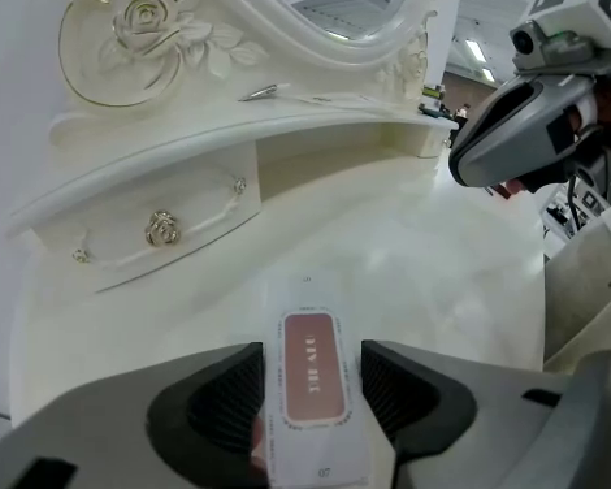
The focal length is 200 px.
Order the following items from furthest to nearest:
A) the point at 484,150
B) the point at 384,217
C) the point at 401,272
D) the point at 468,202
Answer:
the point at 468,202 > the point at 384,217 > the point at 401,272 > the point at 484,150

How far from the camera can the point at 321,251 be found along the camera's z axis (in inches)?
6.44

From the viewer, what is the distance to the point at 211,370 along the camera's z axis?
0.200 feet

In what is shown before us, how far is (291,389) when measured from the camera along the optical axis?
3.19 inches

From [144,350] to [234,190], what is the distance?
0.130 metres

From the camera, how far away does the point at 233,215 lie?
0.536 ft

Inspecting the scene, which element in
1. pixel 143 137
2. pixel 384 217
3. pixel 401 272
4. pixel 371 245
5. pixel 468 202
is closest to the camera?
pixel 143 137

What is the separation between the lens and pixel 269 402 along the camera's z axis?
0.089 m

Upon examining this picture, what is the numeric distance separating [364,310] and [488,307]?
4.68 inches

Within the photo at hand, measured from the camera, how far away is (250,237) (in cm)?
17.1

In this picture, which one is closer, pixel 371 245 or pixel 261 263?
pixel 261 263

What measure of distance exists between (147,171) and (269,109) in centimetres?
11.4

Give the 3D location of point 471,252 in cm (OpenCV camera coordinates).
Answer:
(18.1, 0.9, 17.6)

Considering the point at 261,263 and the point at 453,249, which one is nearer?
the point at 261,263

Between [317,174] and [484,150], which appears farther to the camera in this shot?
[317,174]

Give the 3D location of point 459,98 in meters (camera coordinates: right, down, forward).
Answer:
(3.604, -3.517, 3.272)

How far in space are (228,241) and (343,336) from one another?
121 millimetres

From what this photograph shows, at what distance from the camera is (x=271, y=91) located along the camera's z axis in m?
0.211

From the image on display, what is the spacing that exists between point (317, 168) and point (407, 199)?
0.135 metres

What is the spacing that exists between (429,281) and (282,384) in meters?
0.137

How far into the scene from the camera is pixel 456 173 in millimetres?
103

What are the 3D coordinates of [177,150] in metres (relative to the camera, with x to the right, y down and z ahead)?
(-0.070, -0.052, 0.092)

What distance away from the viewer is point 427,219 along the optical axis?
0.212 meters
